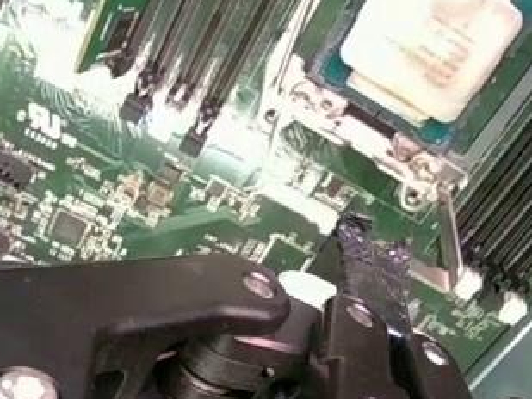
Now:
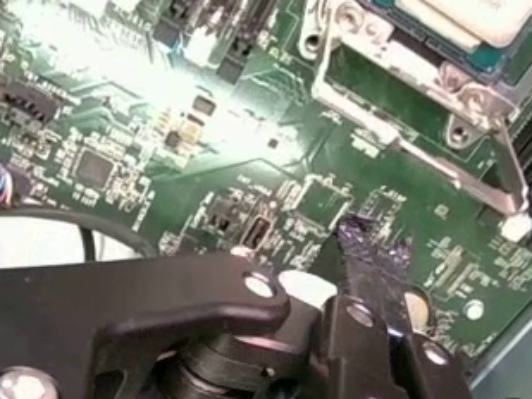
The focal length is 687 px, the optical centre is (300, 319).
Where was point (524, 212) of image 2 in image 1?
[475, 271]
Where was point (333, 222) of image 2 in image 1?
hidden
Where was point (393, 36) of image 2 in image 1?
[347, 111]
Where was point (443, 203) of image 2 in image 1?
hidden
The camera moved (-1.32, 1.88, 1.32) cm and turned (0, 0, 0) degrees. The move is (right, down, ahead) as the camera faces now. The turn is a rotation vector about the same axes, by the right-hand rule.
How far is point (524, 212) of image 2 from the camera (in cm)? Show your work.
Match in image 1: (475, 271)
Lens distortion: small
Corrected for the turn = (475, 271) rotated by (0, 0, 0) degrees = (475, 271)
Disparity in y = 271 - 212 = 59 px
Pixels from centre = 271 - 319 = -48 px
Depth = (focal length * move down - pixels from centre * move ahead) / disparity = (687 * 1.88 - (-48) * 1.32) / 59 = (1291.56 - (-63.36)) / 59 = 1354.92 / 59 = 23.0 cm
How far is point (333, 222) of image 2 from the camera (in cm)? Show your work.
Match in image 1: hidden, so can't triangulate
Estimated depth: about 24.4 cm
